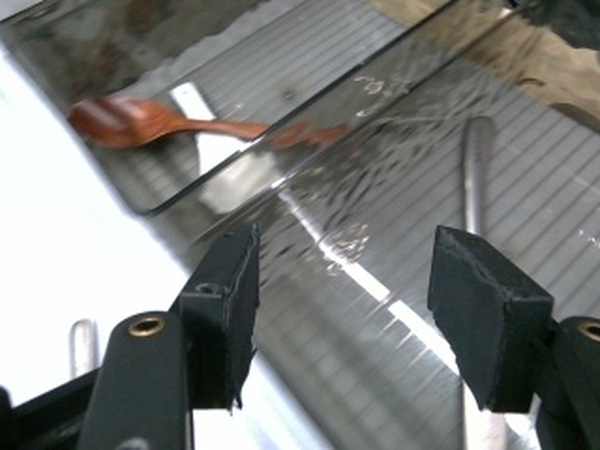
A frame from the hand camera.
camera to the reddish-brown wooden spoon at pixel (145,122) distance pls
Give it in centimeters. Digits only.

26.2

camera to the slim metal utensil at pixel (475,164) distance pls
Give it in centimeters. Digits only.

24.1

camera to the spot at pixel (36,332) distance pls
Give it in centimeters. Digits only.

22.3

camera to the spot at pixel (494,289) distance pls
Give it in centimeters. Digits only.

7.1

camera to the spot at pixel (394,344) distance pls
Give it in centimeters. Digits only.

20.1

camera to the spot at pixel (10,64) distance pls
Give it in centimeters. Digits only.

34.0

